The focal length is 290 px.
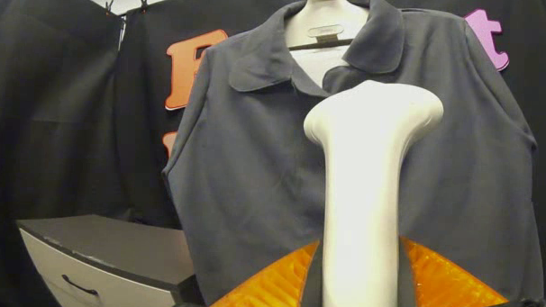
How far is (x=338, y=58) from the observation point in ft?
1.145

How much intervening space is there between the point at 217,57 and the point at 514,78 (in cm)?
103.2

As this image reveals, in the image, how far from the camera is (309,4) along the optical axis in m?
0.409

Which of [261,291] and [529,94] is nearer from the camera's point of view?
[261,291]

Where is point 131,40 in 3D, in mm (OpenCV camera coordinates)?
(-745, -579, 1242)

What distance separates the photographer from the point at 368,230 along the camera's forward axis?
11.2cm

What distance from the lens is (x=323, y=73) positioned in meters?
0.349

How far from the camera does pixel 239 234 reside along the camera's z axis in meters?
0.356

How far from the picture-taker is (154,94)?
46.51 inches

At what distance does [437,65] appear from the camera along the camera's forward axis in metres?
0.309

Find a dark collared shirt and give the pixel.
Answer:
(279,162)

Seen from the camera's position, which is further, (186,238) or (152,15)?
(152,15)

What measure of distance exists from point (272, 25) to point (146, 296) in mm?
513

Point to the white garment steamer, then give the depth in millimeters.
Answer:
[366, 234], 111 millimeters

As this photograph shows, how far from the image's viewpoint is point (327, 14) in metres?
0.394

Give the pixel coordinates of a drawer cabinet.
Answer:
(113,275)

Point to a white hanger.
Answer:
[326,9]

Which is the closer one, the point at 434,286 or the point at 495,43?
the point at 434,286

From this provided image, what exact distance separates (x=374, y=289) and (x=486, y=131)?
0.278 m

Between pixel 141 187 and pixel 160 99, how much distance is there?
16.94 inches

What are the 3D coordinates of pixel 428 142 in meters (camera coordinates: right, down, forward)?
(0.173, -0.011, 0.298)
